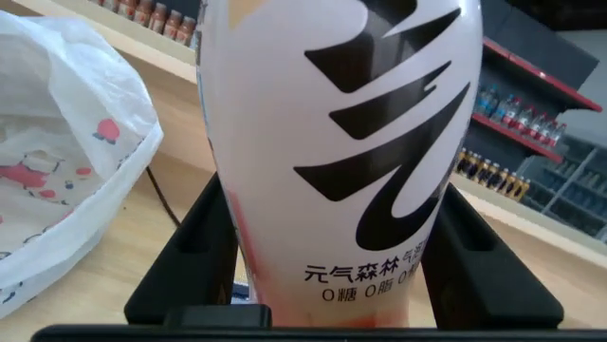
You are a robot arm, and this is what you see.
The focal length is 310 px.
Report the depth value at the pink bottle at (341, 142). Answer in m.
Roughly 0.058 m.
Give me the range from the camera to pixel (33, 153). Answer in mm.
Roughly 371 mm from the viewpoint.
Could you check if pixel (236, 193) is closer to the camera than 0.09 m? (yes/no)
yes
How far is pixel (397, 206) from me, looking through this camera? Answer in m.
I'd estimate 0.068 m.
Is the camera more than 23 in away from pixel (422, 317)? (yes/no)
no
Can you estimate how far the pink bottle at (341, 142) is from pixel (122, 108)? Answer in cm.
It's about 30.3 cm.
